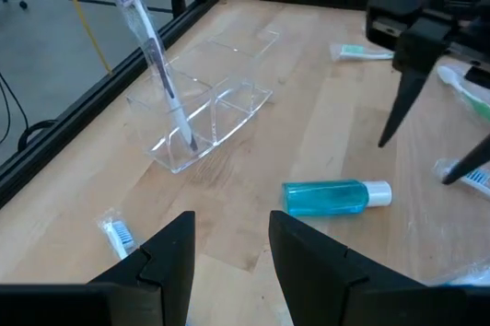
Is the white cap @ (378, 187) lost if only the left half of the frame is kept?
yes
Which half of the frame is the worse place to drop a tool that must not touch the white cap @ (378, 187), left or right?
right
